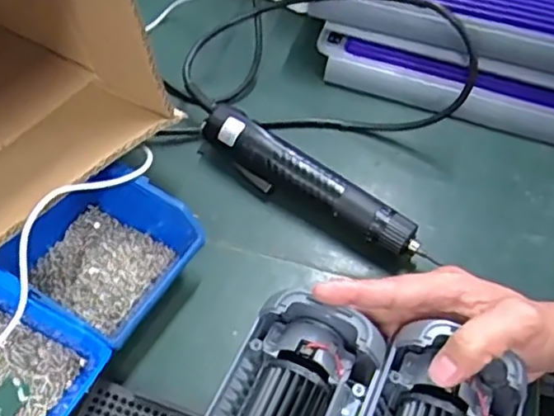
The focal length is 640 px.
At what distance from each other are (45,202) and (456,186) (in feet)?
1.104

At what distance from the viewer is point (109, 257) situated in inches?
19.08

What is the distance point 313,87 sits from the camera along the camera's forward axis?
0.615 m

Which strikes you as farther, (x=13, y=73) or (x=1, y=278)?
(x=13, y=73)

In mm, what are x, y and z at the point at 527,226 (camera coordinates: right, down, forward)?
(208, 15, 527)

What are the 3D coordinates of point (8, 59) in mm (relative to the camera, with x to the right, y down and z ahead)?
(-246, -137, 586)

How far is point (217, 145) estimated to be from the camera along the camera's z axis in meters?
0.545

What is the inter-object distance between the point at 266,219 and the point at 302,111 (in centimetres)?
13.2

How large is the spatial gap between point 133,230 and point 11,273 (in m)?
0.107

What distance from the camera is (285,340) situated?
1.330 feet

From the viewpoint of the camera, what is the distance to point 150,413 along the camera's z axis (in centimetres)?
41.8

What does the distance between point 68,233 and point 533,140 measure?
0.417 m

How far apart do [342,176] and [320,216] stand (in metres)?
0.040

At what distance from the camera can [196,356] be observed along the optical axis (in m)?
0.462

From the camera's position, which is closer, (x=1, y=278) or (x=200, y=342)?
(x=1, y=278)

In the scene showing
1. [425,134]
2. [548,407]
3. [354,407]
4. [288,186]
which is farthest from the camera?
[425,134]

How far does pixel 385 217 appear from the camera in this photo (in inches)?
19.37

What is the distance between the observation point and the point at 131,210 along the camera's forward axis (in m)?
0.512

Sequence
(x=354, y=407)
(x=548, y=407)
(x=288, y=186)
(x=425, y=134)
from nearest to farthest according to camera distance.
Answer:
(x=354, y=407) → (x=548, y=407) → (x=288, y=186) → (x=425, y=134)

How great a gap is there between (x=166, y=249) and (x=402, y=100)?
0.880 feet

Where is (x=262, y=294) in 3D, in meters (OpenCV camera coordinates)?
(-0.011, 0.065, 0.480)

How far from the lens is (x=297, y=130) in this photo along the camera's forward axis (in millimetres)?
575

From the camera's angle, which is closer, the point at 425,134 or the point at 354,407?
the point at 354,407
